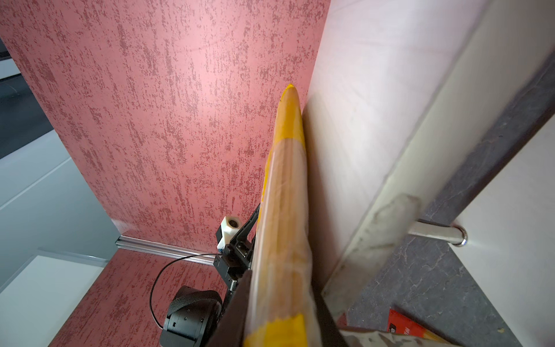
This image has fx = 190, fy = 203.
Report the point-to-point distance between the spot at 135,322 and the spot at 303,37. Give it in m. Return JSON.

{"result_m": 0.922}

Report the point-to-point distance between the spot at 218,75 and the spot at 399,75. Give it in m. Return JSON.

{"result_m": 0.382}

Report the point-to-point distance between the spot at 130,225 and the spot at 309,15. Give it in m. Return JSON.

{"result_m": 0.868}

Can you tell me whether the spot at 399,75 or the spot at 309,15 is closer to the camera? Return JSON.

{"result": "spot at 399,75"}

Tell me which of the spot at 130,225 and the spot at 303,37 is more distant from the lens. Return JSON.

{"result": "spot at 130,225"}

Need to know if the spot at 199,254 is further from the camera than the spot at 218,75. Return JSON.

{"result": true}

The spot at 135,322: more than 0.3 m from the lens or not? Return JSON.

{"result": true}

